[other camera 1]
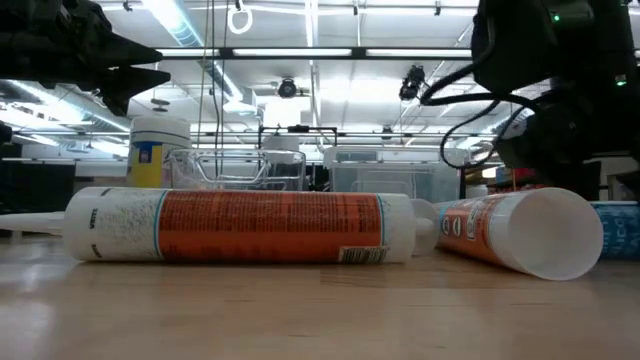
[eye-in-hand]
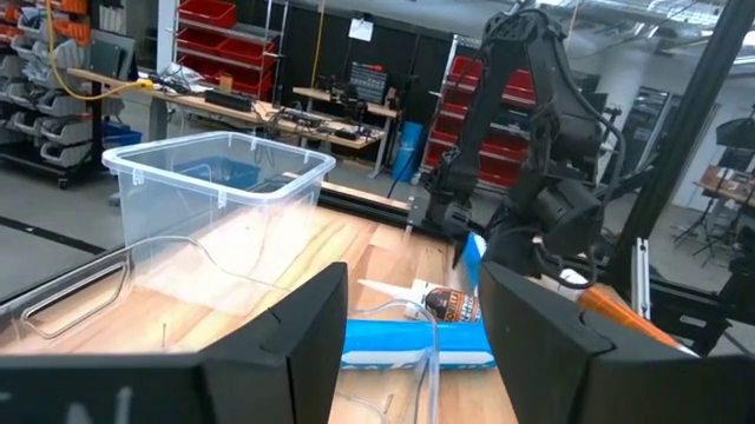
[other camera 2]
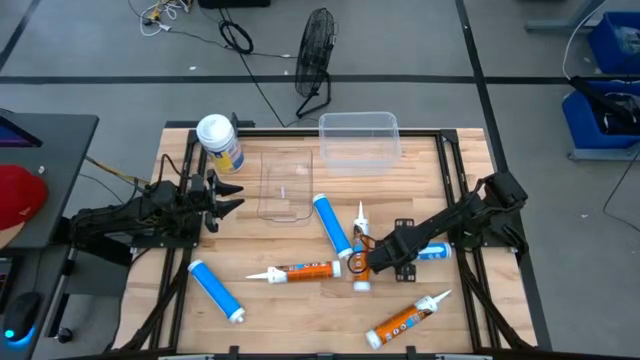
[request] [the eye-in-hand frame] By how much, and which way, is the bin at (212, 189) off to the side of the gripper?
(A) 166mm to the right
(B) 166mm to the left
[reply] (B) 166mm to the left
